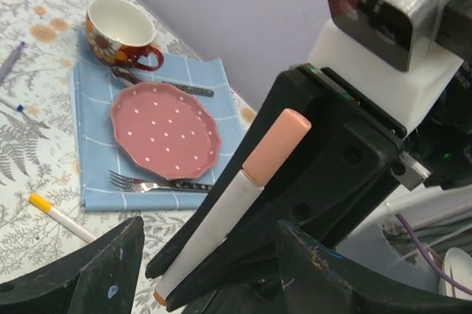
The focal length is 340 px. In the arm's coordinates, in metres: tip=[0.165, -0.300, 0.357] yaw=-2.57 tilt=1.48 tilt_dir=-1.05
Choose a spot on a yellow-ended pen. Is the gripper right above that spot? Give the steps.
Yellow-ended pen: pixel (42, 204)
Spot straight below the gripper: (187, 244)
Gap right in the picture ≈ -0.073 m
Gap up in the picture ≈ 0.155 m
Picture right, in the arm's axes = (cos(yaw), sin(yaw)) = (cos(-2.57), sin(-2.57)) = (-0.841, -0.541)
Picture up, in the arm's axes = (-sin(yaw), cos(yaw)) = (0.541, -0.841)
Move = gap right * picture right + gap up * picture up = -0.073 * (-0.841, -0.541) + 0.155 * (0.541, -0.841) = (0.145, -0.091) m
Target = tip + move = (0.165, -0.300) + (0.145, -0.091) = (0.310, -0.391) m
Length of the move = sqrt(0.145^2 + (-0.091)^2) = 0.171 m
Lined up (within 0.02 m)? 0.171 >= 0.02, so no
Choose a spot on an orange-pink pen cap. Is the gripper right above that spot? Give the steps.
Orange-pink pen cap: pixel (291, 126)
Spot straight below the gripper: (187, 244)
Gap right in the picture ≈ 0.011 m
Gap up in the picture ≈ 0.027 m
Picture right, in the arm's axes = (cos(yaw), sin(yaw)) = (cos(-2.57), sin(-2.57)) = (-0.841, -0.541)
Picture up, in the arm's axes = (-sin(yaw), cos(yaw)) = (0.541, -0.841)
Move = gap right * picture right + gap up * picture up = 0.011 * (-0.841, -0.541) + 0.027 * (0.541, -0.841) = (0.005, -0.029) m
Target = tip + move = (0.165, -0.300) + (0.005, -0.029) = (0.170, -0.329) m
Length of the move = sqrt(0.005^2 + (-0.029)^2) = 0.029 m
Lined up (within 0.02 m)? 0.029 >= 0.02, so no
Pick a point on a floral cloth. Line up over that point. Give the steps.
Floral cloth: pixel (0, 153)
Spot straight below the gripper: (187, 244)
Gap right in the picture ≈ -0.140 m
Gap up in the picture ≈ 0.216 m
Picture right, in the arm's axes = (cos(yaw), sin(yaw)) = (cos(-2.57), sin(-2.57)) = (-0.841, -0.541)
Picture up, in the arm's axes = (-sin(yaw), cos(yaw)) = (0.541, -0.841)
Move = gap right * picture right + gap up * picture up = -0.140 * (-0.841, -0.541) + 0.216 * (0.541, -0.841) = (0.235, -0.106) m
Target = tip + move = (0.165, -0.300) + (0.235, -0.106) = (0.400, -0.406) m
Length of the move = sqrt(0.235^2 + (-0.106)^2) = 0.258 m
Lined up before the move (within 0.02 m)? 0.258 >= 0.02, so no
